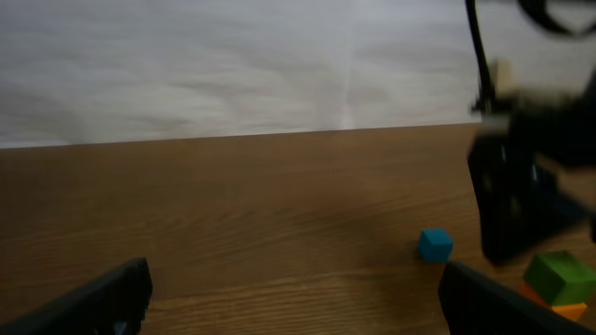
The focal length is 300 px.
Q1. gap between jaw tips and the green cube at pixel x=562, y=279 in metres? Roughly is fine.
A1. 0.23 m, roughly.

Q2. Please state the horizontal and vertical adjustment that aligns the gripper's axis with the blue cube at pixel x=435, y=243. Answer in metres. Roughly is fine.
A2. The alignment correction needed for the blue cube at pixel x=435, y=243 in the tool frame is 0.15 m to the right and 0.15 m down.

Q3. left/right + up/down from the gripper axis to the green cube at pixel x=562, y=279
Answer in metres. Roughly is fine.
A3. It's 0.18 m to the right and 0.09 m down in the gripper's frame.

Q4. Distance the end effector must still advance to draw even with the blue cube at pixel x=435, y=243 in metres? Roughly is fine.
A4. 0.20 m in the pointing direction.

